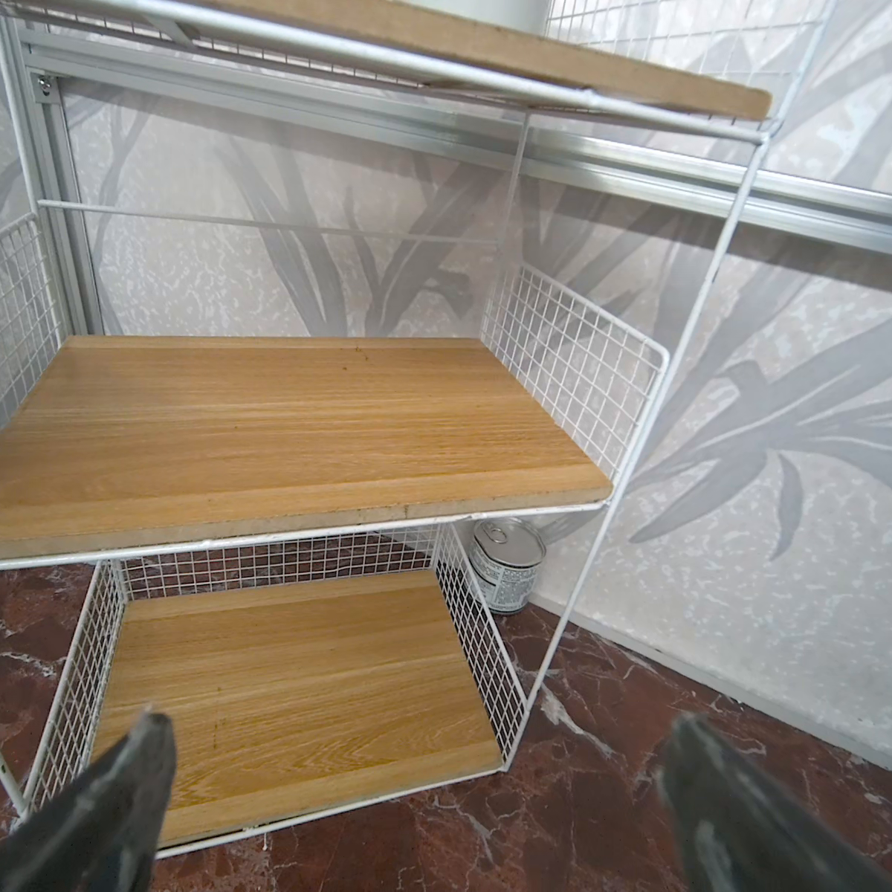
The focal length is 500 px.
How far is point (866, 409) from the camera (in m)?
0.380
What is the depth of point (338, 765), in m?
0.366
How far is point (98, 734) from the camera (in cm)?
35.8
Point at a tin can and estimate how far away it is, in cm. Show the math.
Pixel: (510, 549)
Edges: (470, 560), (537, 570)
Apparent size = √((537 − 470)² + (570 − 560)²) = 68 px
Actual size ≈ 6.7 cm
Distance = focal length × actual size ÷ apparent size = 500 × 6.7 ÷ 68 = 49.3 cm
